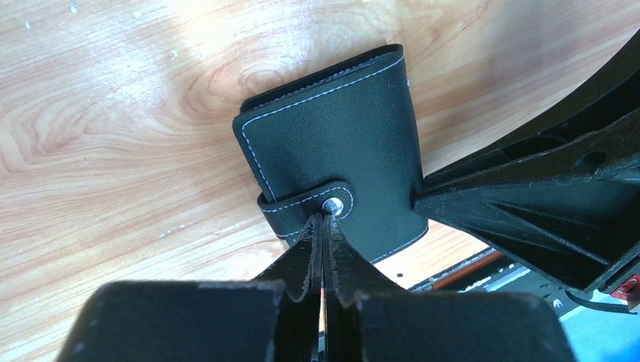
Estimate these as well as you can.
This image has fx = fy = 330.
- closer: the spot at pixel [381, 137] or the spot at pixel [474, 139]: spot at pixel [381, 137]
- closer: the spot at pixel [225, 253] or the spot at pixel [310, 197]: spot at pixel [310, 197]
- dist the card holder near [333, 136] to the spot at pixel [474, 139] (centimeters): 9.6
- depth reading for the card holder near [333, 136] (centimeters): 13.5
